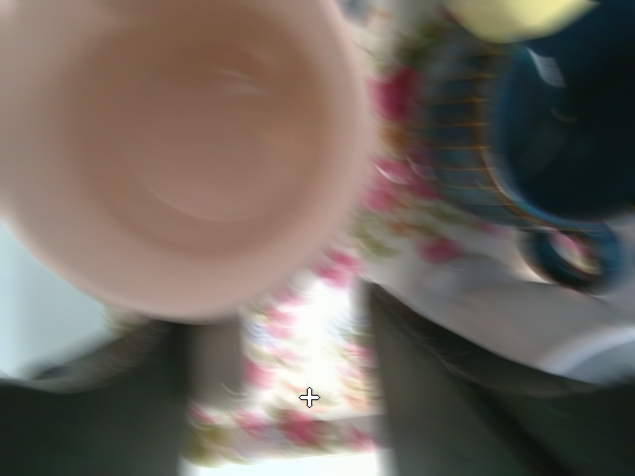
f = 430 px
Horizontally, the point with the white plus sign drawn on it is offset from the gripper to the right.
